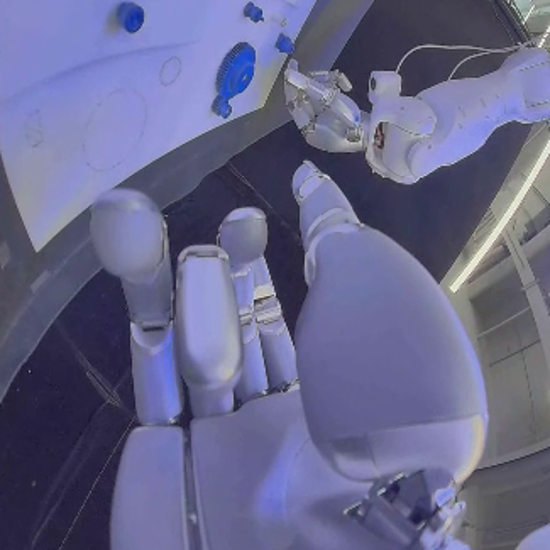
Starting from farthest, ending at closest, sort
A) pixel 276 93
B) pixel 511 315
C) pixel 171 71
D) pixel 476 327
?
pixel 476 327 > pixel 511 315 > pixel 276 93 > pixel 171 71

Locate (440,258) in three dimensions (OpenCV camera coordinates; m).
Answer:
(0.875, -0.061, 1.002)

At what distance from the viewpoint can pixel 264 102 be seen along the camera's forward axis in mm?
383

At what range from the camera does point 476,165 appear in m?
0.796

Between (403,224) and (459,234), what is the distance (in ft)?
1.175

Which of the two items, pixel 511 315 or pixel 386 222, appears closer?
pixel 386 222

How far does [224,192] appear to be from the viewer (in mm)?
876

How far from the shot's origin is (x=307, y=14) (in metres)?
0.259

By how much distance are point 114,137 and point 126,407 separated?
2.196 feet

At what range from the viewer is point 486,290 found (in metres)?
1.837

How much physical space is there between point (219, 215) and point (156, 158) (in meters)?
0.632

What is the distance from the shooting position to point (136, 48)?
0.105 m

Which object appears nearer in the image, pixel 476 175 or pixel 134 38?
pixel 134 38

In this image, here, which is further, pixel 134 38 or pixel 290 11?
pixel 290 11

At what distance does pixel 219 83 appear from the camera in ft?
0.732

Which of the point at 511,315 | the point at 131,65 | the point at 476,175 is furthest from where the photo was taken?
the point at 511,315

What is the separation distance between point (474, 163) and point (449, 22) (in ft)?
1.900

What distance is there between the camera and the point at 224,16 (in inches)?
6.18

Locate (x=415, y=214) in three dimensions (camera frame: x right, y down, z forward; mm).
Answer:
(668, -230, 938)

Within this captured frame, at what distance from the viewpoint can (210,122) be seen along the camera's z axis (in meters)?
0.277

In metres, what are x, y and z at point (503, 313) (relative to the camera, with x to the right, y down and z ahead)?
(2.361, 0.387, 1.606)

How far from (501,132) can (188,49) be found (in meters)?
1.424

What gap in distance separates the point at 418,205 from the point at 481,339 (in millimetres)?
1927
